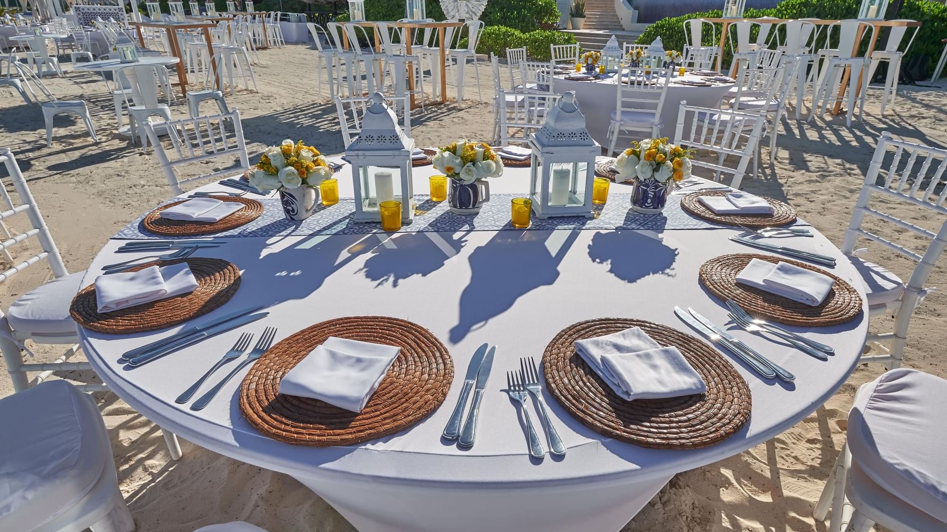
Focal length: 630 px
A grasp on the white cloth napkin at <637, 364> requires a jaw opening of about 11cm.
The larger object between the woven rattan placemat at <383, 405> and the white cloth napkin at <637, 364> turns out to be the woven rattan placemat.
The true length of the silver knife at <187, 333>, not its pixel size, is 25cm.
